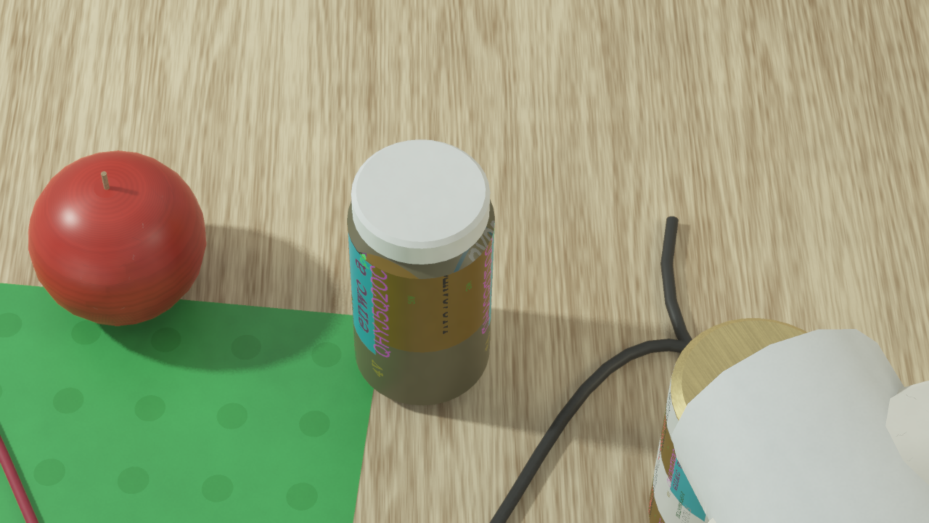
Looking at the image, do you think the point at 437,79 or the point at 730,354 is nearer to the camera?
the point at 730,354

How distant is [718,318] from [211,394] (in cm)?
24.5

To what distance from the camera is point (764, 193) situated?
38.72 inches

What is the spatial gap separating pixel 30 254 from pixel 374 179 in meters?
0.182

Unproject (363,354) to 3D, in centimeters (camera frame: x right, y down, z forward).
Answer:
(-4.6, 4.2, 88.9)

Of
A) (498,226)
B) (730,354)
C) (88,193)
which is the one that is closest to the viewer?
(730,354)

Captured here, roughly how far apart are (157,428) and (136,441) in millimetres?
11

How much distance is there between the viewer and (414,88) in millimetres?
1023

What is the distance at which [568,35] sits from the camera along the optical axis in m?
1.046

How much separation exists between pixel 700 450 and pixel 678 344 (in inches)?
14.62

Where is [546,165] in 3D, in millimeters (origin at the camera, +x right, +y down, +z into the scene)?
(42, -49, 992)

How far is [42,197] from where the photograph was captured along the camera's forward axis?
0.896 m

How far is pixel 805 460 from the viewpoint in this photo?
526mm

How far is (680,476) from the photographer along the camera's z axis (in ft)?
2.628

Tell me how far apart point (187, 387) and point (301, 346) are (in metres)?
0.057

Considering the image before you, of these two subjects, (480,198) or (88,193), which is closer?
(480,198)

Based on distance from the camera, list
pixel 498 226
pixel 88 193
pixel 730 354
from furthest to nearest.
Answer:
pixel 498 226 → pixel 88 193 → pixel 730 354

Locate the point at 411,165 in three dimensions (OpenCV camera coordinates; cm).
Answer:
(-2.2, -4.1, 82.9)

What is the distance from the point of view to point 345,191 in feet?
3.218

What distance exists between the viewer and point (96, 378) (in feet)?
2.993

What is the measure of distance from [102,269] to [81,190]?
0.038 meters

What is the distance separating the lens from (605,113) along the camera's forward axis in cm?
101.4
